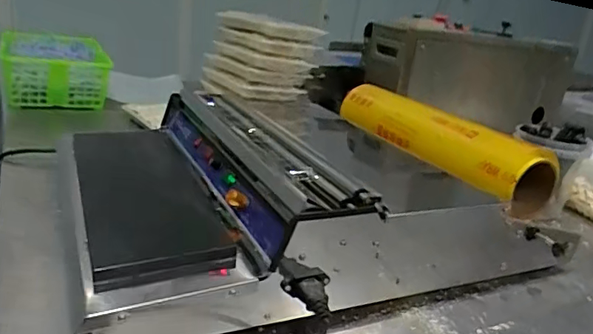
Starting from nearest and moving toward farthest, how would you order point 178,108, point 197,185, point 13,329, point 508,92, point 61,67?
point 13,329 → point 197,185 → point 178,108 → point 61,67 → point 508,92

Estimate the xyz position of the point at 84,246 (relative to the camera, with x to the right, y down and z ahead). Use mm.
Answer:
(-199, 75, 466)

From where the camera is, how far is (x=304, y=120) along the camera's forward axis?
3.369 feet

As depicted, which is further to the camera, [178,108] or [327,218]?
[178,108]

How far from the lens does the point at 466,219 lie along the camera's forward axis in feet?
1.926

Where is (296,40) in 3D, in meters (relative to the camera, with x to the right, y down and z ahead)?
(-0.001, -0.283, 1.107)

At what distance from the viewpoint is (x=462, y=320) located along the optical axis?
0.524 metres

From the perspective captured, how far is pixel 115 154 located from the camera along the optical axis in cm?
72.1

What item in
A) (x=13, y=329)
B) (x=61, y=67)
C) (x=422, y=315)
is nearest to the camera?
(x=13, y=329)

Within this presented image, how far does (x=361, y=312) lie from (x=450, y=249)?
0.540ft

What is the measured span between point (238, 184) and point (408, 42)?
63.8cm

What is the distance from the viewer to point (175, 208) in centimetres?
70.8

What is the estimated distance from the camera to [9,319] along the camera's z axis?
17.81 inches

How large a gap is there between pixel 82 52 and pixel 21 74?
0.649 feet

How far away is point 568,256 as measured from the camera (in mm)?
661

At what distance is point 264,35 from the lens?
99.4cm

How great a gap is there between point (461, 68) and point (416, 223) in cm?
69.8

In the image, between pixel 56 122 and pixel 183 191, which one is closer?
pixel 183 191

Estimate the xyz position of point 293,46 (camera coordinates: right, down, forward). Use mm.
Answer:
(-7, -269, 1111)

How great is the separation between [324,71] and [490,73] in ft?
1.306

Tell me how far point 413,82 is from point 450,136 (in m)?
0.398

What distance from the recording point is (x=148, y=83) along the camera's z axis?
1359 mm

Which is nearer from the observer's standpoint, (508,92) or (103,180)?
(103,180)
